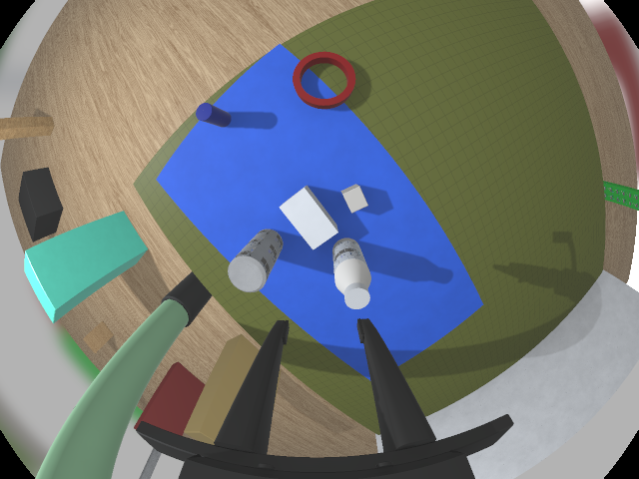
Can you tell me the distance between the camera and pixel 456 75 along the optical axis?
11.79 inches

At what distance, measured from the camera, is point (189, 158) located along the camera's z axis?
0.362 m

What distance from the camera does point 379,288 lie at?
434 millimetres

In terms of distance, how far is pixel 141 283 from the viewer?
1.471m

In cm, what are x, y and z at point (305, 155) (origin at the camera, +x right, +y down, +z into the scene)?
(-2.4, -13.8, 36.1)

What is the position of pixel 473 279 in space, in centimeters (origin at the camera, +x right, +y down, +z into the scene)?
(34.0, 8.9, 42.6)

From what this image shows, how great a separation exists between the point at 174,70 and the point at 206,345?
2.069 meters

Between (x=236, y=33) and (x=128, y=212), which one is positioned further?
(x=128, y=212)

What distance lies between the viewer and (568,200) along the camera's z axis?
354mm

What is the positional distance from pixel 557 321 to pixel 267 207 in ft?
3.385

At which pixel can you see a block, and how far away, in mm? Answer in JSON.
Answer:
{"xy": [310, 218], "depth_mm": 345}

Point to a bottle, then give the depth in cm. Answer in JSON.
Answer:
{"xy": [351, 272], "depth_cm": 28.7}

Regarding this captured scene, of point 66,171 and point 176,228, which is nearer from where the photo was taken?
point 176,228

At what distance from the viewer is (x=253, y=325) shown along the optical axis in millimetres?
471

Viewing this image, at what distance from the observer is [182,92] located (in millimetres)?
1043

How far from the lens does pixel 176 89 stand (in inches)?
40.67

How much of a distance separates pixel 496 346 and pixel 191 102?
182.4 cm

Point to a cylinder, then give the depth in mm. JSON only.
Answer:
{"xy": [213, 115], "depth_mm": 278}

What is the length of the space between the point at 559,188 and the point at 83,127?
284.5 cm

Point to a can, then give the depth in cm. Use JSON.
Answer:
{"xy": [256, 261], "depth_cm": 27.8}

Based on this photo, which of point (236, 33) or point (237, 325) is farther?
point (237, 325)
